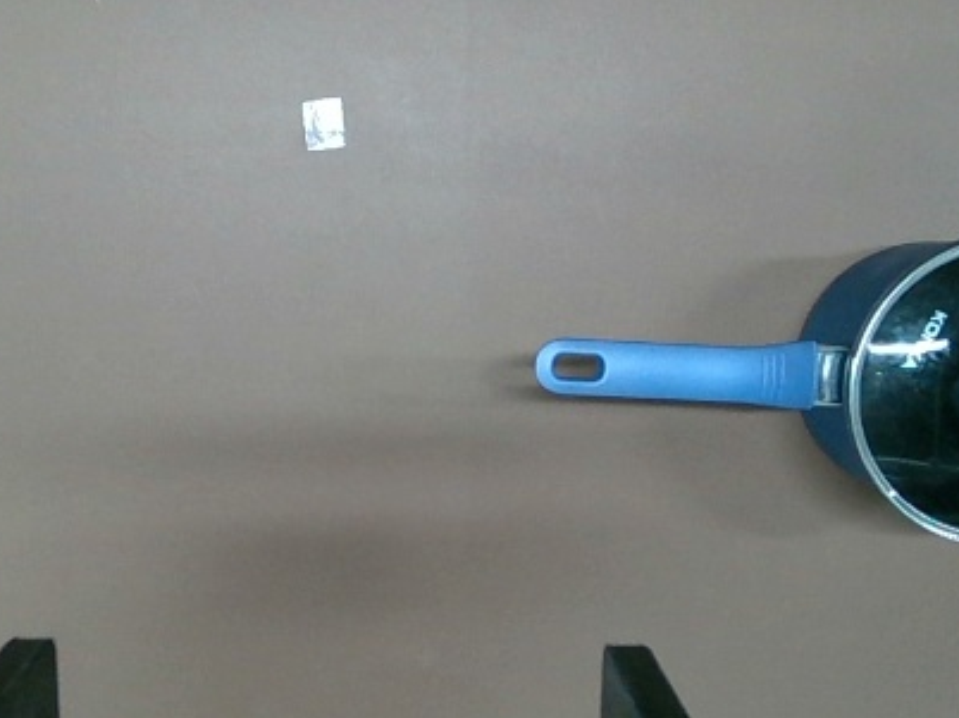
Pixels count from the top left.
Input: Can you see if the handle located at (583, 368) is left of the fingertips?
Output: no
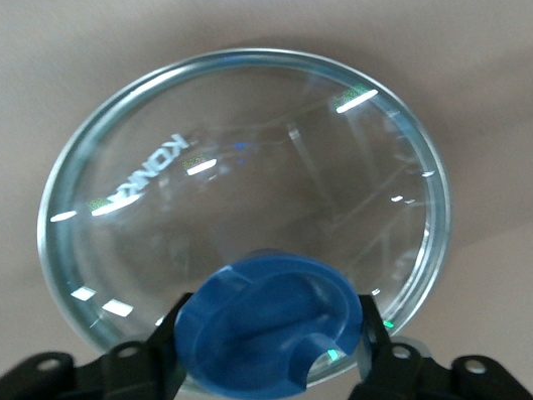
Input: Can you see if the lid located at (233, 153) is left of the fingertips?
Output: yes
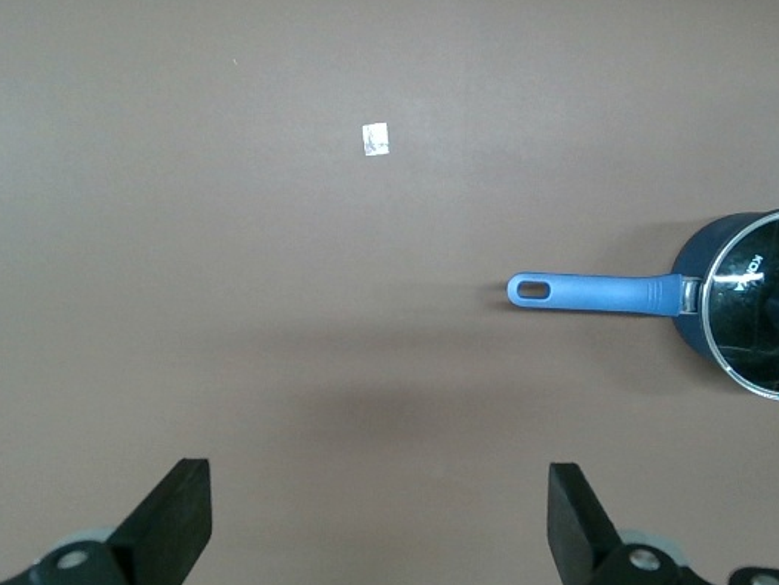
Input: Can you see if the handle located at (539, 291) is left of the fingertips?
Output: no
